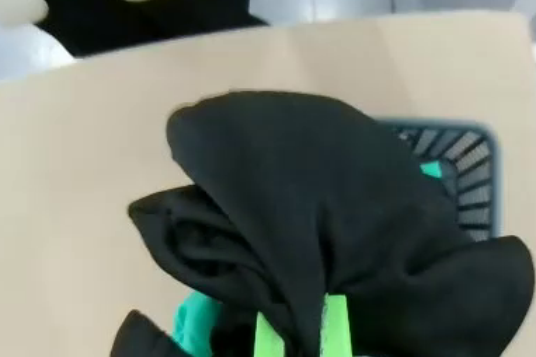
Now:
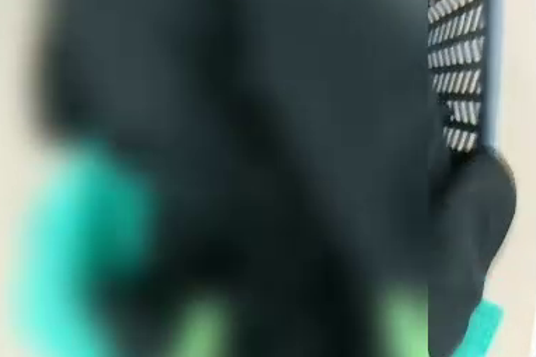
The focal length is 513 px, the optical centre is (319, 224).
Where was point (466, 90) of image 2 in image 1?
[480, 222]
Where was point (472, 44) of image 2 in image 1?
[482, 189]
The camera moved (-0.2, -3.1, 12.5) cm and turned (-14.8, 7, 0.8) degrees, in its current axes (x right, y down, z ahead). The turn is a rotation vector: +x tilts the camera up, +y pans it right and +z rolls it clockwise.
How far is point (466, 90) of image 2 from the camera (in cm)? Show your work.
Same point in image 1: (480, 222)
Lens distortion: too large to triangulate
Estimated depth ≈ 27.0 cm
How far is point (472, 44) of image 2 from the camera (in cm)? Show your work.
Same point in image 1: (482, 189)
Lens distortion: too large to triangulate
Estimated depth ≈ 25.7 cm
